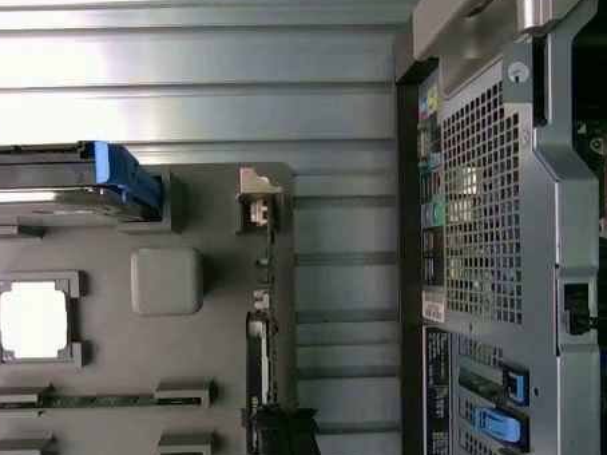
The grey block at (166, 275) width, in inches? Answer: 1.1 in
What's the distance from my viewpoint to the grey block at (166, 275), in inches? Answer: Its depth is about 8.7 in.
